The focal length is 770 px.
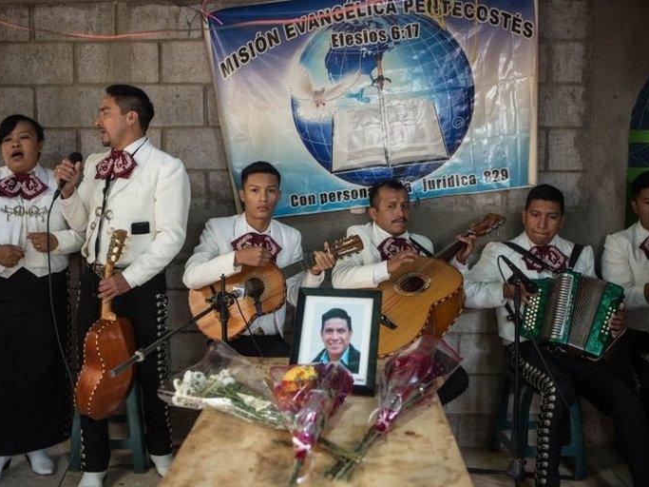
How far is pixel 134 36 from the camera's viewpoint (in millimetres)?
4222

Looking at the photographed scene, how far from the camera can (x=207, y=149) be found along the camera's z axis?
4.29 metres

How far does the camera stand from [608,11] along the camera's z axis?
13.8ft

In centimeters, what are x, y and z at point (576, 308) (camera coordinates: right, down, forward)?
(115, 30, 354)

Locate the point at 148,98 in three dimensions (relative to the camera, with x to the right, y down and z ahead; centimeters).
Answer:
(-91, -75, 396)

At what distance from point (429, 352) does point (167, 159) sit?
1854 mm

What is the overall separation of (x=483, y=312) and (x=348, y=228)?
0.91 m

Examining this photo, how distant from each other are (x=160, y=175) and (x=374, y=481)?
215cm

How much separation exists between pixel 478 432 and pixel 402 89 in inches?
78.6

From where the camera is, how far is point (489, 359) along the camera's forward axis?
4.41m

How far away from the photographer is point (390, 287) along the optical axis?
3742mm

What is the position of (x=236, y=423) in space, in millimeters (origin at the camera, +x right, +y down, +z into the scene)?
(-261, 532, 2265)

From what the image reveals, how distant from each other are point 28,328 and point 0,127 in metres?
1.02

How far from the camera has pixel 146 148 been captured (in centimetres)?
372

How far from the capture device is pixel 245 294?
361cm

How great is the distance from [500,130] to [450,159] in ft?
1.01

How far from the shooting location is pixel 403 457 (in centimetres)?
206

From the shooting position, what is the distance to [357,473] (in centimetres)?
198
